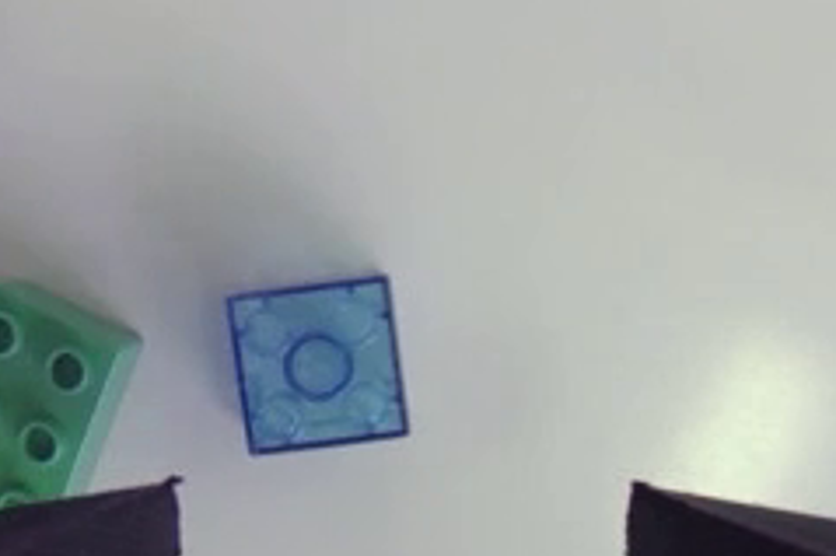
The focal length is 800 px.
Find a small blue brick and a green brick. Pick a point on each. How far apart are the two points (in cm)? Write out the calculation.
Small blue brick: pixel (316, 333), depth ≈ 14.7 cm
Green brick: pixel (43, 372), depth ≈ 14.0 cm
Gap in the image plane ≈ 5.3 cm
Depth gap = 14.7 - 14.0 = 0.7 cm
Distance = √(gap in the image plane² + depth gap²) = √(5.3² + 0.7²) = 5.3 cm
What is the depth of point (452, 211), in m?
0.166
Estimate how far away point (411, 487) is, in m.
0.167
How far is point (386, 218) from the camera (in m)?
0.165
